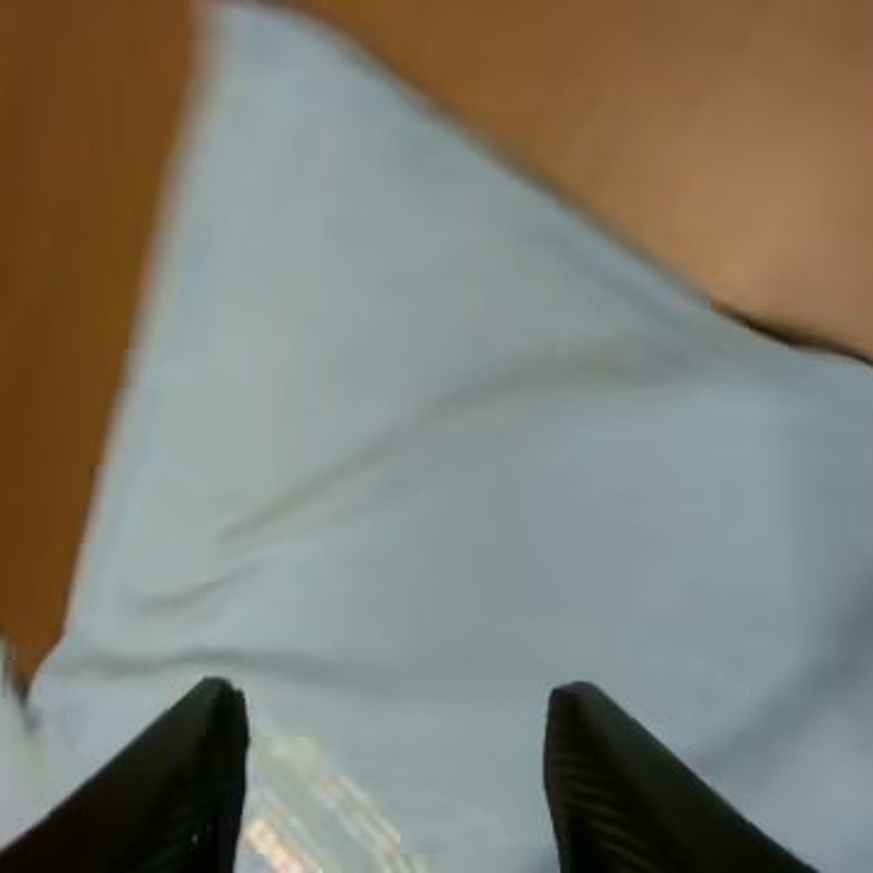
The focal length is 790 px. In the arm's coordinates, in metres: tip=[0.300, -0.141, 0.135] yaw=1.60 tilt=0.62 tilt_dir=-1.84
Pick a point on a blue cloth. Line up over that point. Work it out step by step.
Blue cloth: at (597, 486)
Where the gripper would land: (707, 449)
Offset right in the picture ≈ -0.030 m
Offset up in the picture ≈ -0.017 m
Picture right, in the arm's axes = (cos(yaw), sin(yaw)) = (cos(1.60), sin(1.60)) = (-0.029, 1.000)
Picture up, in the arm's axes = (-sin(yaw), cos(yaw)) = (-1.000, -0.029)
Move = offset right · picture right + offset up · picture up = -0.030 · (-0.029, 1.000) + (-0.017) · (-1.000, -0.029) = (0.018, -0.030) m
Goal = tip + move = (0.300, -0.141) + (0.018, -0.030) = (0.318, -0.171) m
Length of the move = √(0.018² + (-0.030)²) = 0.035 m
Already lined up (within 0.02 m)? 0.035 ≥ 0.02, so no
